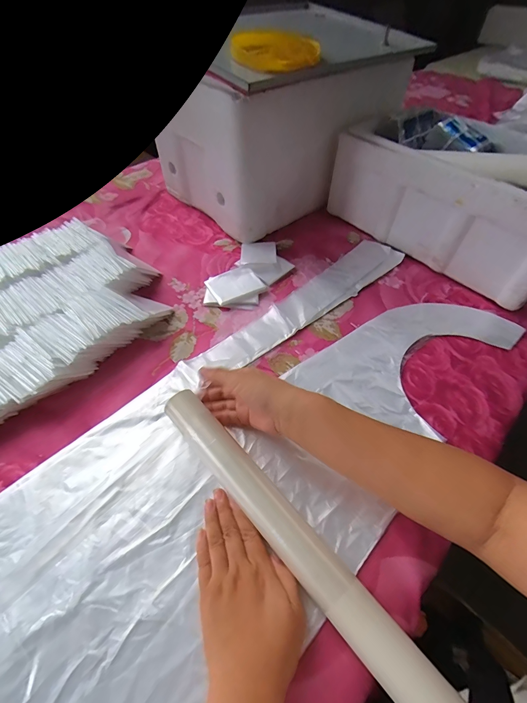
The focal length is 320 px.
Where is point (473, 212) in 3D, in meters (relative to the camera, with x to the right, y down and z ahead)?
(0.302, -0.200, 0.465)

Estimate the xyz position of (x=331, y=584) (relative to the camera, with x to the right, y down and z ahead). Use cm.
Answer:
(5.8, 19.8, 27.5)

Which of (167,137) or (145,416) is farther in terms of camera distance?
(167,137)

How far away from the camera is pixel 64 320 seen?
16.83 inches

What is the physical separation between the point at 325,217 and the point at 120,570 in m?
0.649

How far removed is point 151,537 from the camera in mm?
320

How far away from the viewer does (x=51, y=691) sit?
0.836ft

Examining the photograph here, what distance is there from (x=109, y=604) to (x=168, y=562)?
0.184ft

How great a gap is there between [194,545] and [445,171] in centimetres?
57.9

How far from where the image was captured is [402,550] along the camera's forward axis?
0.318 metres

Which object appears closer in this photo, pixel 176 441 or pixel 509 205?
pixel 176 441

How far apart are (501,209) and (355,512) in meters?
0.438

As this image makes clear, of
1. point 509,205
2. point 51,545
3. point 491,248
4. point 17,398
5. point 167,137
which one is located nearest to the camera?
point 51,545

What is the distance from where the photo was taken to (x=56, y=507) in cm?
33.1

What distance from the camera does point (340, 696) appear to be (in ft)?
0.841

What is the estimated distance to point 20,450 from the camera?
1.215ft

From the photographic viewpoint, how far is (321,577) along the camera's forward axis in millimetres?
278

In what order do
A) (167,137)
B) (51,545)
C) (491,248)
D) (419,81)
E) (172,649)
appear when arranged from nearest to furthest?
(172,649) → (51,545) → (491,248) → (167,137) → (419,81)

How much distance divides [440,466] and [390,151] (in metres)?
0.468

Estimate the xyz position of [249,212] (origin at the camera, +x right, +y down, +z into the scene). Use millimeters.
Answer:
(-24, -240, 559)

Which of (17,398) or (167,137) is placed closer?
(17,398)

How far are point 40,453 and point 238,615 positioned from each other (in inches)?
10.88

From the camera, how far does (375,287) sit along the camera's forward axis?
54.1cm
